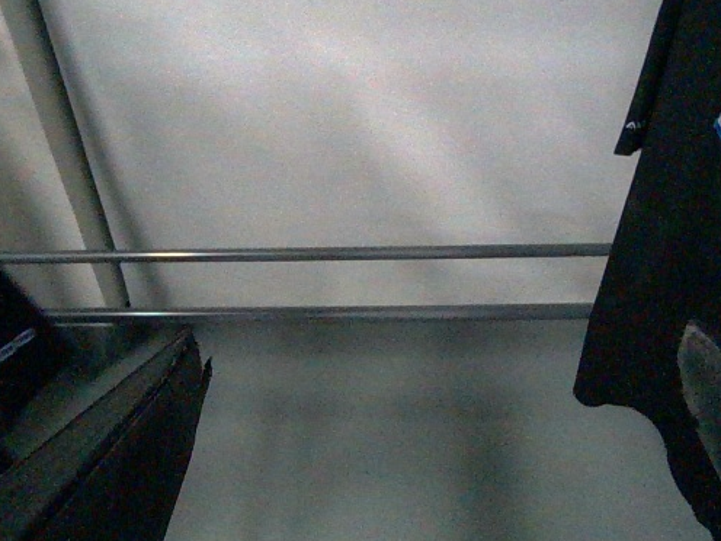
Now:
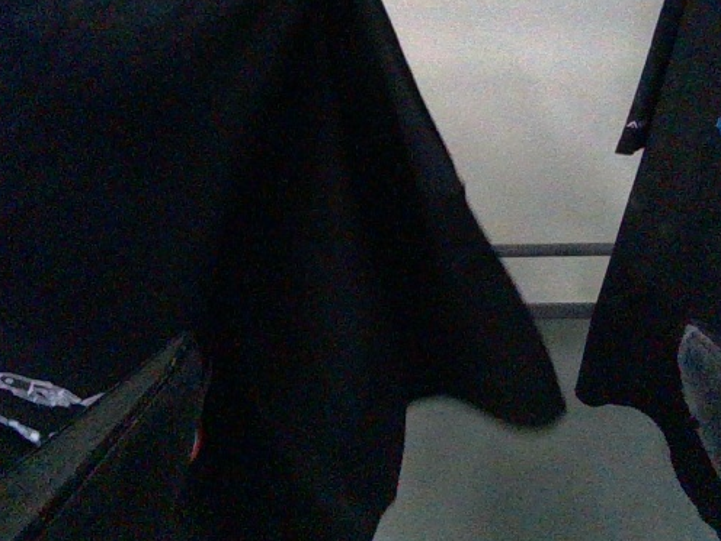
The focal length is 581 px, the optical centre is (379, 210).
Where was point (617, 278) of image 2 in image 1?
[615, 279]
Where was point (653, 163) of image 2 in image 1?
[651, 164]
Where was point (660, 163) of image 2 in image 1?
[658, 164]
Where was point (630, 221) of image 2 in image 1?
[628, 222]
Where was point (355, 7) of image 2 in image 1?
moved
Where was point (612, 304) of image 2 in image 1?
[610, 305]
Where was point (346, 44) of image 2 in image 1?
moved
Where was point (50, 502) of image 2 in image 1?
on the gripper
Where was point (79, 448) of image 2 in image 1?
on the gripper
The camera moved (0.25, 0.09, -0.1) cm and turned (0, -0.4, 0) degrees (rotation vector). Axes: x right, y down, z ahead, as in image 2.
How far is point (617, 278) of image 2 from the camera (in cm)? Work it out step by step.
In image 1: (615, 279)
Lens distortion: small
Without the rotation = (615, 279) rotated by (0, 0.4, 0) degrees = (620, 279)
Shift in x = 620 - 617 = 3 px, too small to triangulate
Depth ≈ 83.6 cm
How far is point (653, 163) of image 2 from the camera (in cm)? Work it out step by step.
In image 1: (651, 164)
Lens distortion: small
Without the rotation = (651, 164) rotated by (0, 0.4, 0) degrees = (656, 164)
Shift in x = 656 - 653 = 3 px, too small to triangulate
Depth ≈ 72.4 cm
